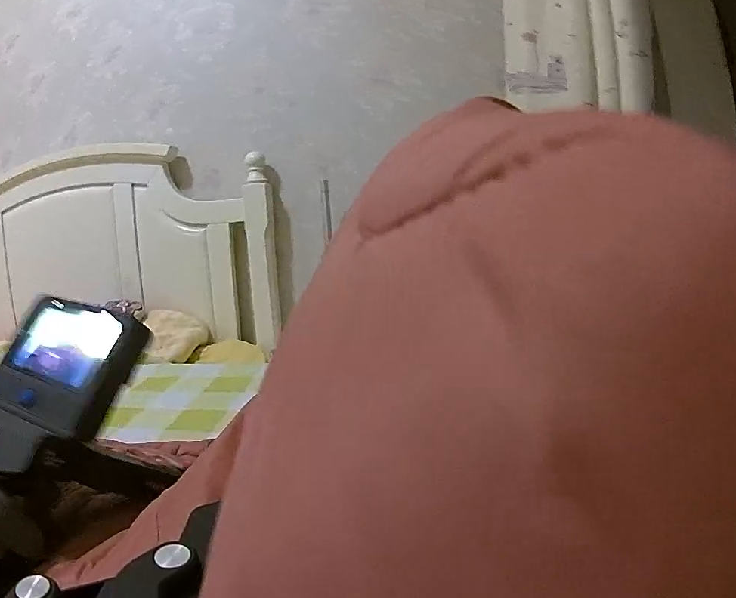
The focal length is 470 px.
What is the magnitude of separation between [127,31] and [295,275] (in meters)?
1.041

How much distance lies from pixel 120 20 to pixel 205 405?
4.708 ft

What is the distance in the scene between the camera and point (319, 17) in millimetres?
1198

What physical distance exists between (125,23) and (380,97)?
920 millimetres

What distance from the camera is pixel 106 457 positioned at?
0.215 m

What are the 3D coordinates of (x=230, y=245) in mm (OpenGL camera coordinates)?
(-398, 163, -1310)

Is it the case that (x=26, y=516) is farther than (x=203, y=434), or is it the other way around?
(x=203, y=434)

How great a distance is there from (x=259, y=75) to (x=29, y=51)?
993mm

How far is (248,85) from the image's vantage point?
1.257 metres

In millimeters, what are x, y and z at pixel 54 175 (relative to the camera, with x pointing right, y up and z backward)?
(-1045, 455, -1282)

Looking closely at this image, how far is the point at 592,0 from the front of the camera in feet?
1.859

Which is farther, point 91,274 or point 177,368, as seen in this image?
point 91,274

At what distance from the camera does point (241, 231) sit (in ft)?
4.316

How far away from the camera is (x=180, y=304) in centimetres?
136.0

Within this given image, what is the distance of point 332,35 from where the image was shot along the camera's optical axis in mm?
1209

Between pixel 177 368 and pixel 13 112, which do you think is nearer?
pixel 177 368

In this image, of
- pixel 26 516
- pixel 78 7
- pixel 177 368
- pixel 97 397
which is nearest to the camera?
pixel 26 516

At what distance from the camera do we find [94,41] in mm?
1238

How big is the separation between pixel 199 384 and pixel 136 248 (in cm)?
89.8

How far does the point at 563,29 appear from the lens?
0.722 metres

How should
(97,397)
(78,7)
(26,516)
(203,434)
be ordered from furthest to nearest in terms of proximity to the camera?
(78,7) → (203,434) → (97,397) → (26,516)

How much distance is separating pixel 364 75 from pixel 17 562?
1.337 meters

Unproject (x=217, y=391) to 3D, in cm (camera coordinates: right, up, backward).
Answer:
(-20.5, -12.4, -60.3)
